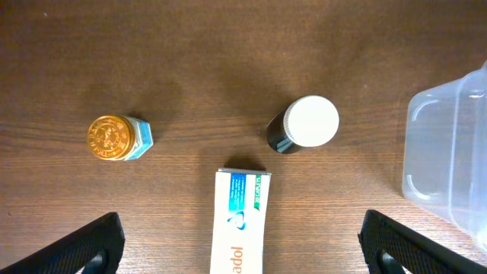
Which horizontal and vertical shift centers the end effector on the white-capped bottle at (302, 124)? (Unit: cm)
Answer: right: 3.4 cm and up: 1.7 cm
What's the approach distance from the fingertips to the white-capped bottle at (302, 124)? (Unit: cm)
Answer: 6.0 cm
